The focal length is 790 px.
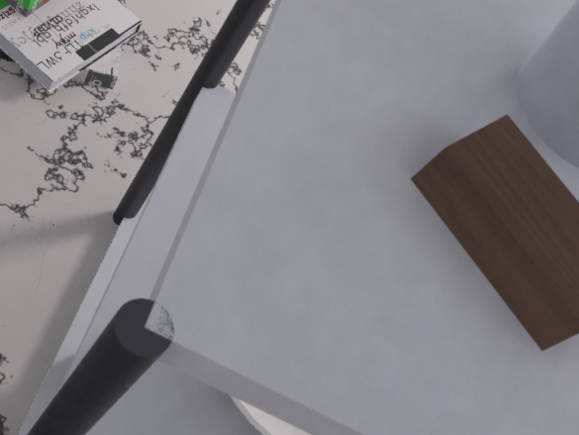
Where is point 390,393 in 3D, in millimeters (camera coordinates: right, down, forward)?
(30, 53, 242)

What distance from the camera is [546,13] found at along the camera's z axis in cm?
39.5

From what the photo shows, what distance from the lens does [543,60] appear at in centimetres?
33.5

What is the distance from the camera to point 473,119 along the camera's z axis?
32.7 cm

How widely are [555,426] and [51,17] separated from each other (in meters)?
0.577

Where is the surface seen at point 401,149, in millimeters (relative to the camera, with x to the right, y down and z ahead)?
(42, -25, 298)

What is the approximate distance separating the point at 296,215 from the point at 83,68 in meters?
0.498

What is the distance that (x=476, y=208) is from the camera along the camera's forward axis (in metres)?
0.277

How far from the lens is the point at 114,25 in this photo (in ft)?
2.369

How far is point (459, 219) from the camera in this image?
0.931 feet

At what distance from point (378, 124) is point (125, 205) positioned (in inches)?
14.94

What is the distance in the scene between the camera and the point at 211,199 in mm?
246

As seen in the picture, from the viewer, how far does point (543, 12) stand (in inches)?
15.53

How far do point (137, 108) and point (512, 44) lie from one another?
1.439 feet

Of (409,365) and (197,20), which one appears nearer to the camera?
(409,365)
